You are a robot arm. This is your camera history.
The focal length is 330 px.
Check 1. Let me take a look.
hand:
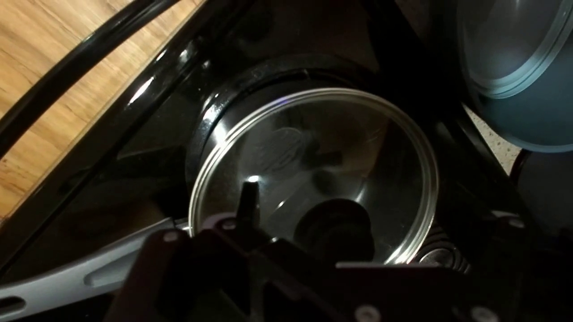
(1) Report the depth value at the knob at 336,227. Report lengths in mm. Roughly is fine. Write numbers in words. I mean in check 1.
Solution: Two hundred nine millimetres
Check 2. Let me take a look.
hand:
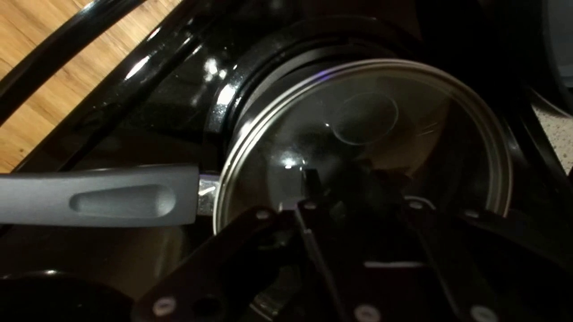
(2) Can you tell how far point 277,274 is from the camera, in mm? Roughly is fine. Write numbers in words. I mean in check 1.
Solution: Eighty-four millimetres
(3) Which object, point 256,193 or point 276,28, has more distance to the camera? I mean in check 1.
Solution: Point 276,28
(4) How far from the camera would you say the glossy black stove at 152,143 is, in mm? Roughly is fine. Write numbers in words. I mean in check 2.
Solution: Two hundred sixty-five millimetres
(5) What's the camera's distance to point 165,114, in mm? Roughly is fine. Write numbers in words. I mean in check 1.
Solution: Two hundred eighty-eight millimetres
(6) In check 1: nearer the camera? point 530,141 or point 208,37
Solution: Point 208,37
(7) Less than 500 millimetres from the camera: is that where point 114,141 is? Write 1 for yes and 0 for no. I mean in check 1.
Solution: 1
